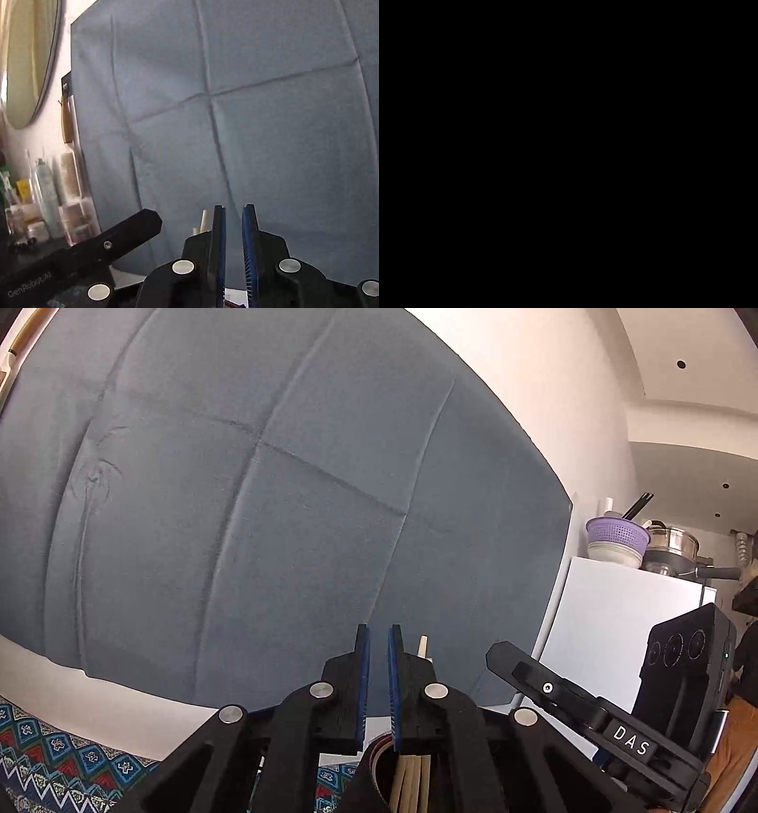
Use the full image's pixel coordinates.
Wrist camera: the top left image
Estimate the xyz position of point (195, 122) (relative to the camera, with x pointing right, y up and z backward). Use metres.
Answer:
(0.008, 0.046, -0.397)

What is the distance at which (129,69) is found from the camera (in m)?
0.475

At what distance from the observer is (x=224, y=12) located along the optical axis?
0.349 metres

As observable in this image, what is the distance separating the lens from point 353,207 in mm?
277

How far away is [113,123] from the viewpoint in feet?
1.698

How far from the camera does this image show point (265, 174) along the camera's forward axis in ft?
1.121

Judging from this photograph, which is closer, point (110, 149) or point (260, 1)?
point (260, 1)

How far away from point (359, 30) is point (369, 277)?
1.037 feet

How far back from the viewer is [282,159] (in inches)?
12.84

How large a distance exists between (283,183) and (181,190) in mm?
169

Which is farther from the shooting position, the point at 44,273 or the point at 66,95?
the point at 66,95

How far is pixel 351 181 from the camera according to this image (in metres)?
0.276

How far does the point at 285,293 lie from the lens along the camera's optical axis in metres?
0.068

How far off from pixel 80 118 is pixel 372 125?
57.4 centimetres

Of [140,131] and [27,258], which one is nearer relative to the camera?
[140,131]

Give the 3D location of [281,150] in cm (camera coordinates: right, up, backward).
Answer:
(11.5, 0.4, -32.5)

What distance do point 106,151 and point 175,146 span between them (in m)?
0.193
